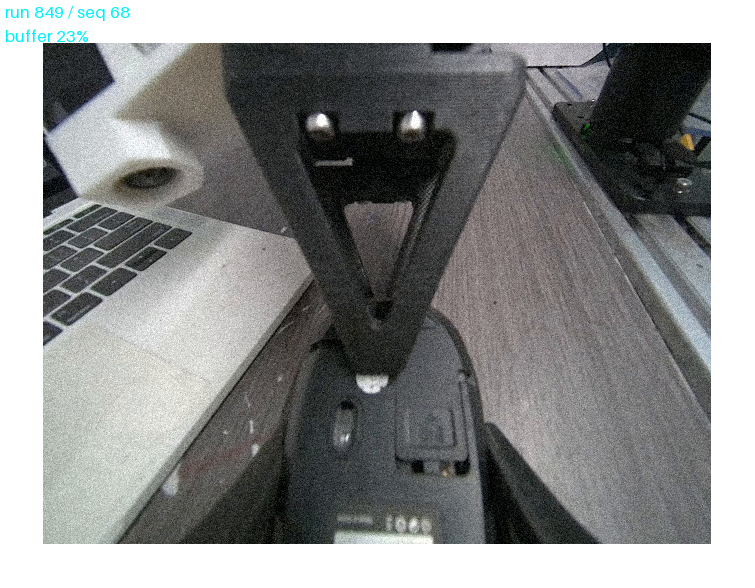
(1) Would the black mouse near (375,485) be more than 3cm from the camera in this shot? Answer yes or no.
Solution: yes
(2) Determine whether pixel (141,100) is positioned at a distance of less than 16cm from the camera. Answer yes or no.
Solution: yes
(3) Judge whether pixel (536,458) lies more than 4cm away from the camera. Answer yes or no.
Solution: yes
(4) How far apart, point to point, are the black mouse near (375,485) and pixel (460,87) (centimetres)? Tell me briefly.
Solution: 8.8cm
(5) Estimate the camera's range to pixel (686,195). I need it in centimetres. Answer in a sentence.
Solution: Its depth is about 18.6cm.
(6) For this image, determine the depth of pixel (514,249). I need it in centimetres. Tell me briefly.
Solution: 17.2cm or so.
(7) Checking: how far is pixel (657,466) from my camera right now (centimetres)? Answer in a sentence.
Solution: I'd estimate 9.7cm.
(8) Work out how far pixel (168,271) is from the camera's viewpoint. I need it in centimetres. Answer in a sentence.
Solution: It's 16.0cm away.
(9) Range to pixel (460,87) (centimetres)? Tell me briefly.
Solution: Roughly 5.5cm.
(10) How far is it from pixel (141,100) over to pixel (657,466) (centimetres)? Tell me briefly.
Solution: Looks like 20.0cm.
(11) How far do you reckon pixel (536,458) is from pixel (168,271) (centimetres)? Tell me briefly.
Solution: Somewhere around 19.7cm.
